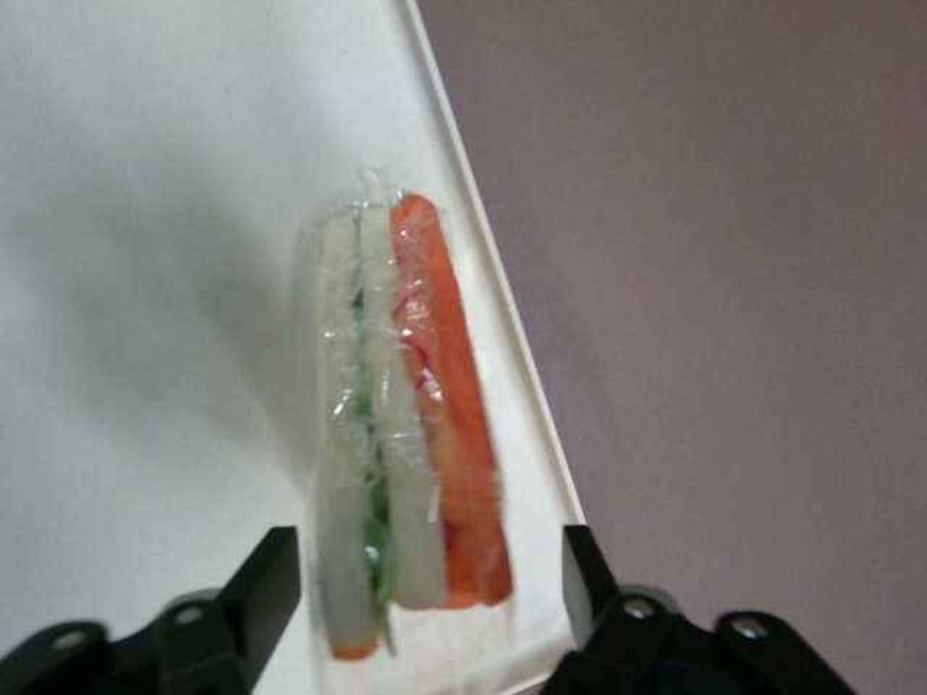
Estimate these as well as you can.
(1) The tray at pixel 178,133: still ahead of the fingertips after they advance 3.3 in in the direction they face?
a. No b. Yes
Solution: a.
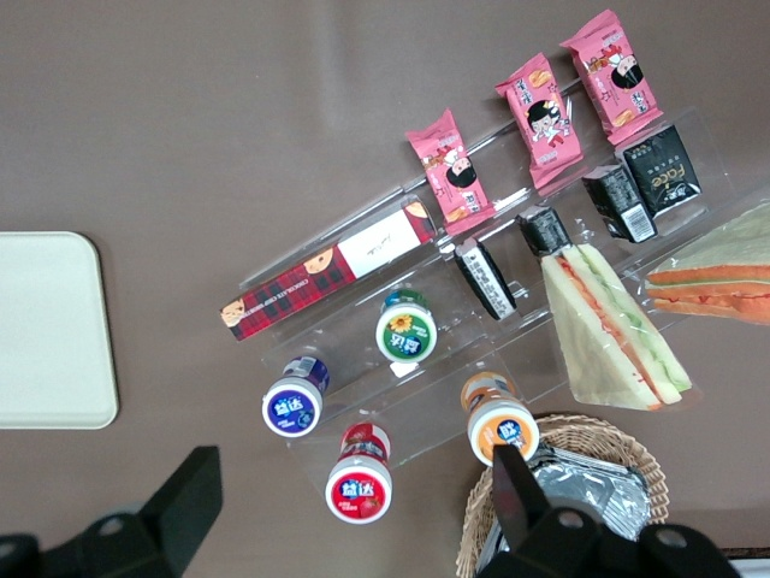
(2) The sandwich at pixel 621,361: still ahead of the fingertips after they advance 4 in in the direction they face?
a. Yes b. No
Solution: a.
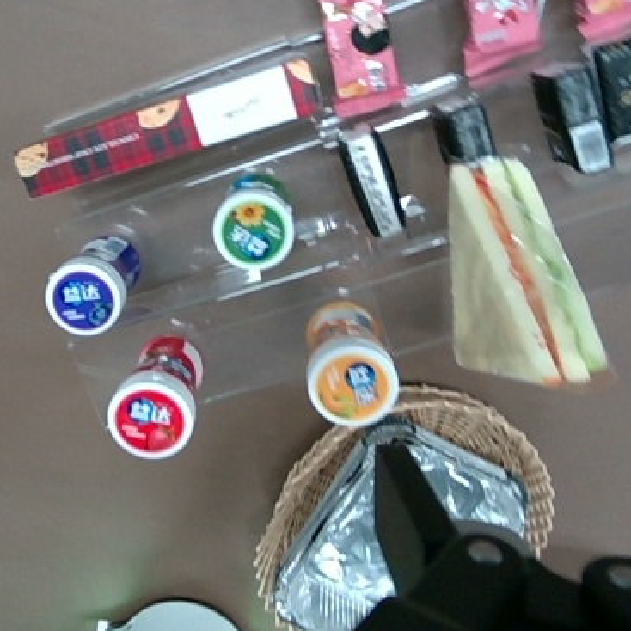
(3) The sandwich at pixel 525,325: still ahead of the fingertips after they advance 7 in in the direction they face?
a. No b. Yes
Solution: b.
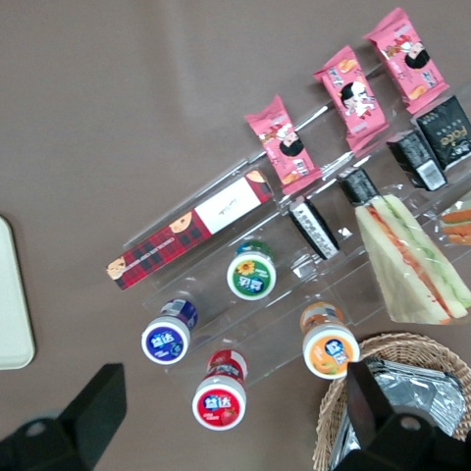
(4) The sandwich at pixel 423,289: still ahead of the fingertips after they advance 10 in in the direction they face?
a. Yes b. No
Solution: b.
